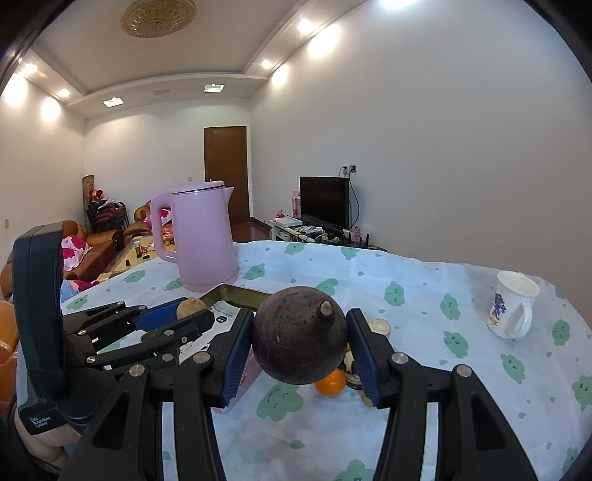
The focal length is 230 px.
distance from camera to the spot at (399,318): 360 mm
lens-to-spot at (105,231) distance: 2755 mm
the spot at (314,337) depth: 91 mm
lens-to-spot at (236,162) distance: 4122 mm
the spot at (184,188) range from camera: 398 mm
the spot at (351,106) distance to camera: 1667 mm
the spot at (277,428) depth (from camera): 184 mm
